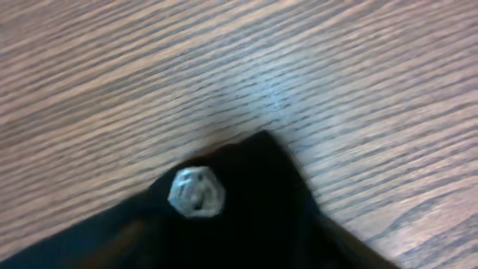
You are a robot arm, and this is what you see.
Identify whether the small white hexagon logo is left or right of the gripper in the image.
Left
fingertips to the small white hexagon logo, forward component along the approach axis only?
0.007 m
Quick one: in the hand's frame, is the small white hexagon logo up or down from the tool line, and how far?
Up 0.008 m
